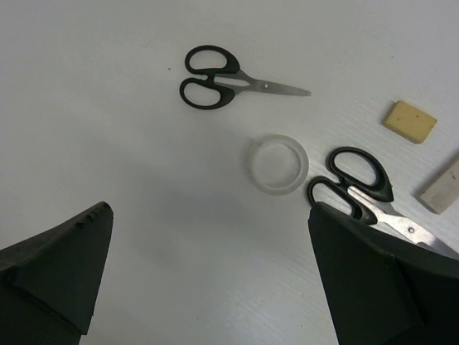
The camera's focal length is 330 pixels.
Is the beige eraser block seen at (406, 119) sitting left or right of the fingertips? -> Right for the beige eraser block seen at (406, 119).
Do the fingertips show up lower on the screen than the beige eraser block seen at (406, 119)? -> Yes.
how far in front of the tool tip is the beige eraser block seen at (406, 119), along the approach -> 0.110 m from the fingertips.
